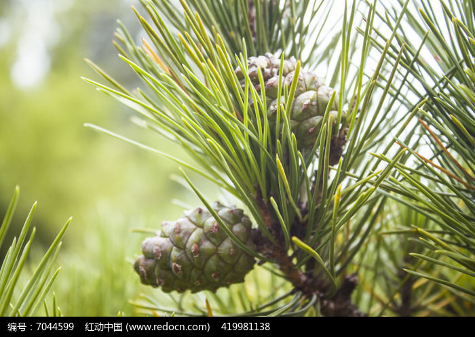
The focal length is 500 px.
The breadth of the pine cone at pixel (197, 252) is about 35 mm.
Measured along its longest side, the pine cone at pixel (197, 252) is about 52 mm.
